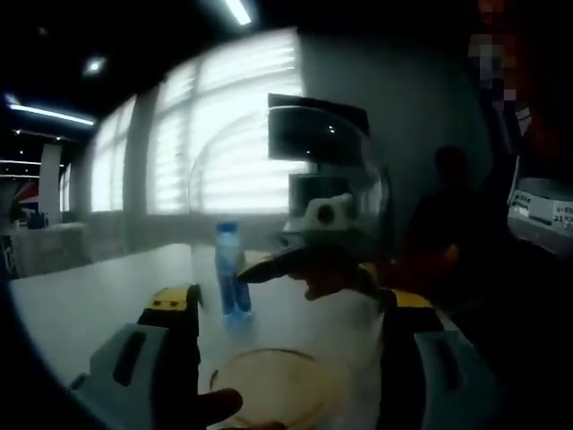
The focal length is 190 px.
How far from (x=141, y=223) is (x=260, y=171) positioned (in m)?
1.703

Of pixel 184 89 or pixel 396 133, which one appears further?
pixel 184 89

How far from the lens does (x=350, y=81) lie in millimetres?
1174

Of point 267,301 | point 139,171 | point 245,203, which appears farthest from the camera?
point 139,171

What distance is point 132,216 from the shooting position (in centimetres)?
182.2

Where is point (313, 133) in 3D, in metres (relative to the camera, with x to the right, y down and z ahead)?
(0.117, -0.409, 0.952)

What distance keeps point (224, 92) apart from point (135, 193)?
1.651 metres

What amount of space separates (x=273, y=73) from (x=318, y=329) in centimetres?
174.5

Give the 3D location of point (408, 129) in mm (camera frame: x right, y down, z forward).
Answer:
(830, -569, 1073)

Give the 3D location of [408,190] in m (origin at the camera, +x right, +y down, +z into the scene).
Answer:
(0.781, -0.129, 1.092)

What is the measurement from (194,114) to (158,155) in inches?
25.60

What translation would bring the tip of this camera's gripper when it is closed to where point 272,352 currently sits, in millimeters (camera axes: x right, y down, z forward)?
(-27, 172, 109)

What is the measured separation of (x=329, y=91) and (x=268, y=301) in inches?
55.73

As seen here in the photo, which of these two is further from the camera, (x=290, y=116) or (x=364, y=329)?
(x=290, y=116)

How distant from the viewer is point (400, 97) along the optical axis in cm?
107.2

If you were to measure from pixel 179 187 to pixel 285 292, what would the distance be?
158.3cm

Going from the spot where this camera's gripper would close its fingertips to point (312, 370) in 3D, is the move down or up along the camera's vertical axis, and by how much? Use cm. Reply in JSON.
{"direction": "down", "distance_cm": 17.2}

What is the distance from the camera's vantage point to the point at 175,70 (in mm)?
1629

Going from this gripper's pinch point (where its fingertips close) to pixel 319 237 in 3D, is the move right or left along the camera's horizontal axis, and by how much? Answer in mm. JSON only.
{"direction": "right", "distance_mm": 42}

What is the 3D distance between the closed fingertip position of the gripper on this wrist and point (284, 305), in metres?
0.355

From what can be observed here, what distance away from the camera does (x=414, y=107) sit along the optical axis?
1046mm

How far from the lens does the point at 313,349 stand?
0.255 metres

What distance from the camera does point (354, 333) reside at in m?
0.286

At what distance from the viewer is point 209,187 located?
1504 millimetres

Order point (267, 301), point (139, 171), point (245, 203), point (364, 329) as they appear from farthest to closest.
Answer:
point (139, 171)
point (245, 203)
point (267, 301)
point (364, 329)

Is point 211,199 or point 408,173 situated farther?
point 211,199

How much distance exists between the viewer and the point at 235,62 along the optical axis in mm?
1419
